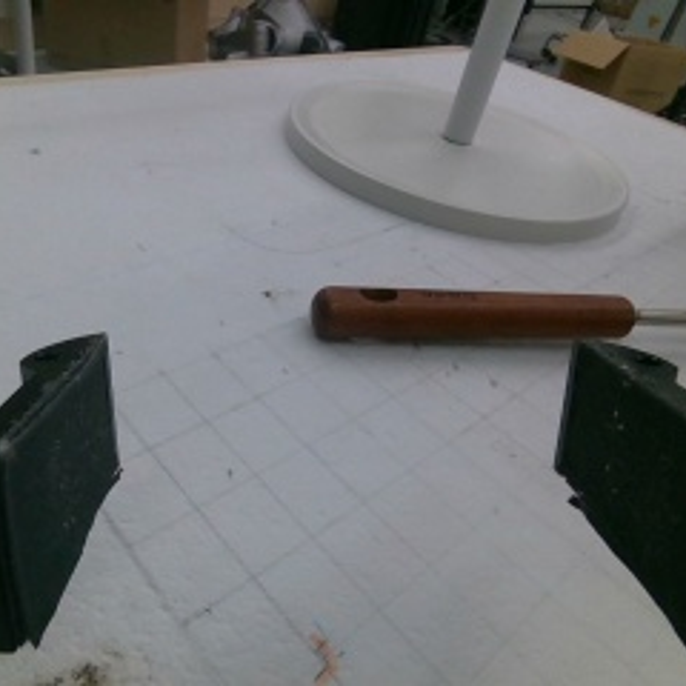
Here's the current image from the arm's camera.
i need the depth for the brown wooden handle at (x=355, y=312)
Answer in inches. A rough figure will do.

9 in

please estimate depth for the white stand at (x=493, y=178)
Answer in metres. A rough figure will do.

0.34 m

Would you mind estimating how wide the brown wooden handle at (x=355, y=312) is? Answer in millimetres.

17 mm

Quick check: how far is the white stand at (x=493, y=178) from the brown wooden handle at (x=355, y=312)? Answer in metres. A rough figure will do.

0.17 m

